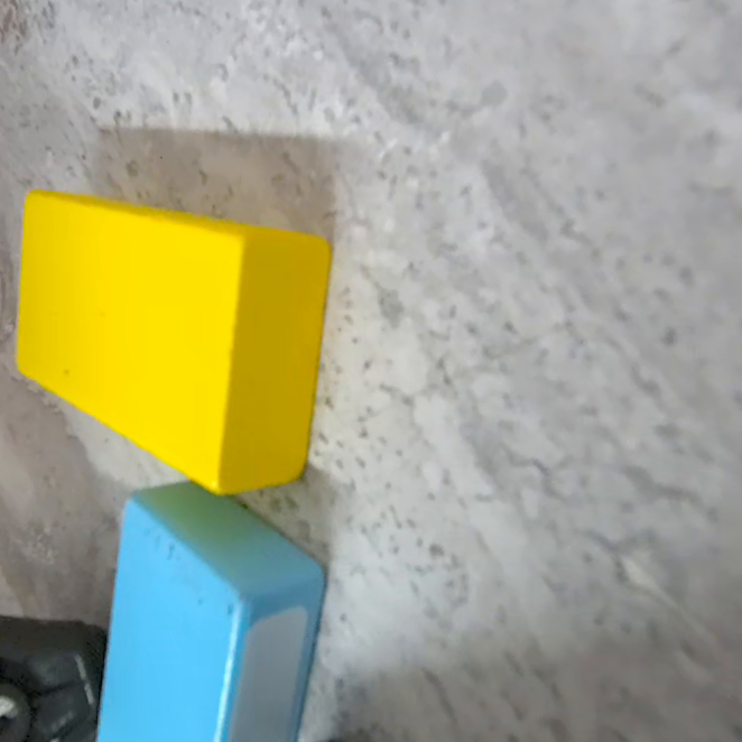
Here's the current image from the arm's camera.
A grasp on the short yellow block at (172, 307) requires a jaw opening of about 2.9 centimeters.
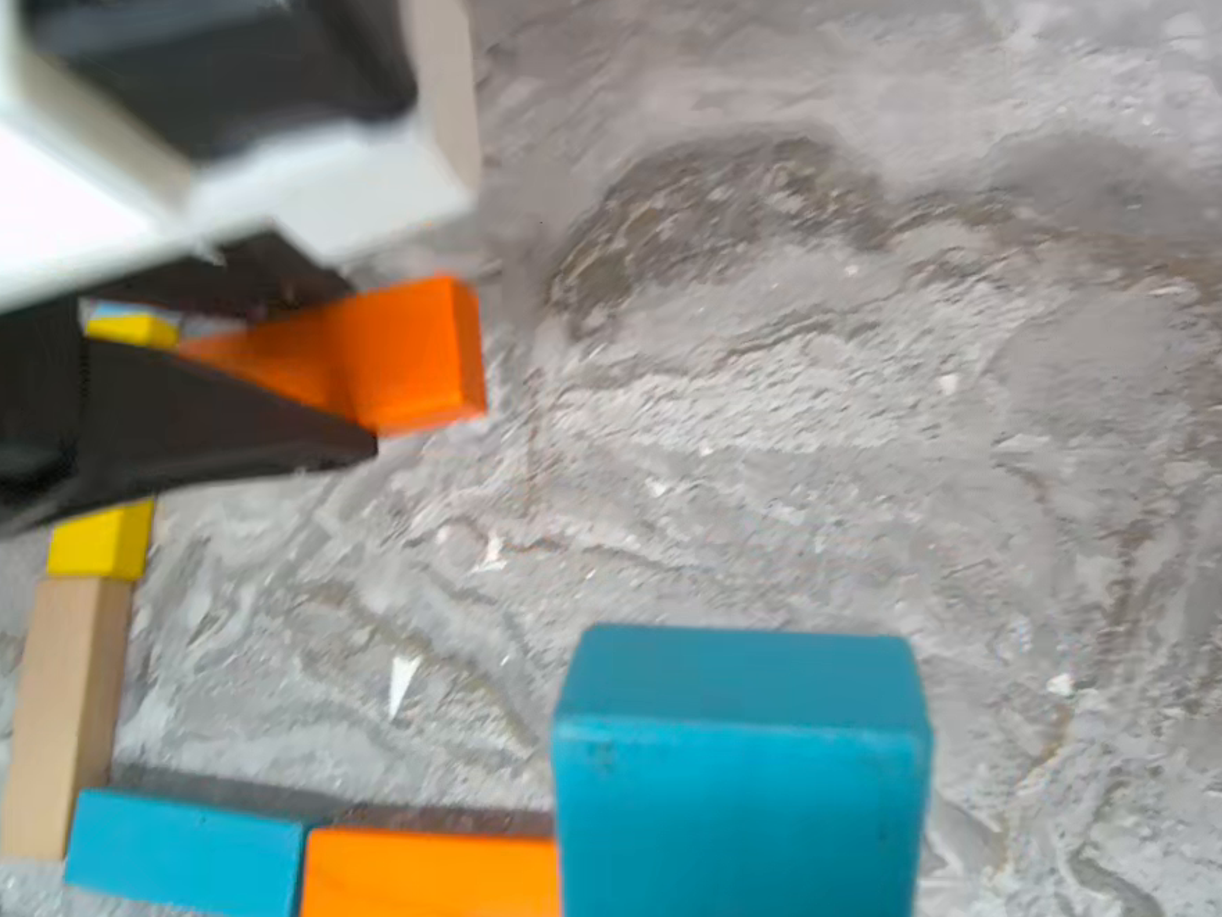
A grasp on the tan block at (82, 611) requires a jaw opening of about 3.6 centimeters.
